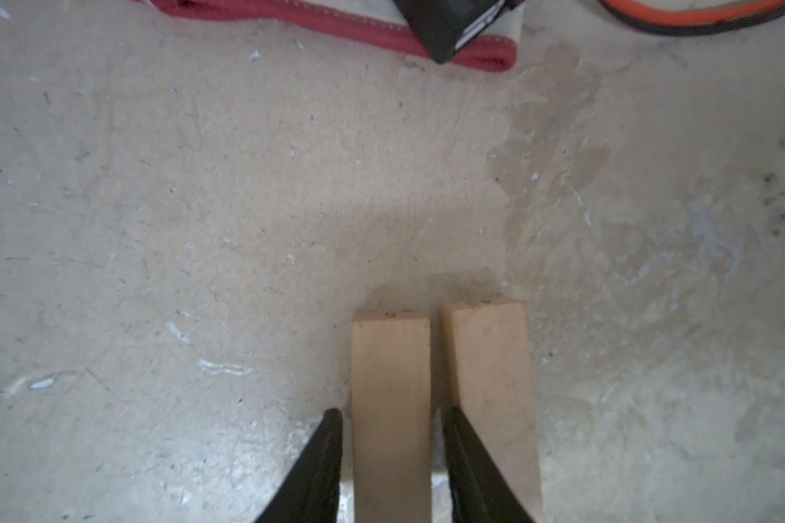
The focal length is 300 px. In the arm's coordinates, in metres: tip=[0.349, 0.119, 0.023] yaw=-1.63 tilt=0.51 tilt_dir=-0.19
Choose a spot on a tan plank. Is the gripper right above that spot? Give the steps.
Tan plank: pixel (390, 337)
Spot straight below the gripper: (388, 427)
Offset right in the picture: about 0.000 m
Offset up in the picture: about 0.028 m
Picture right, in the arm's axes = (cos(yaw), sin(yaw)) = (cos(-1.63), sin(-1.63)) = (-0.059, -0.998)
Picture up, in the arm's axes = (-sin(yaw), cos(yaw)) = (0.998, -0.059)
Move = offset right * picture right + offset up * picture up = 0.000 * (-0.059, -0.998) + 0.028 * (0.998, -0.059) = (0.028, -0.002) m
Goal = tip + move = (0.349, 0.119) + (0.028, -0.002) = (0.377, 0.117) m
Distance to move = sqrt(0.028^2 + (-0.002)^2) = 0.028 m
Lined up (within 0.02 m)? 0.028 >= 0.02, so no
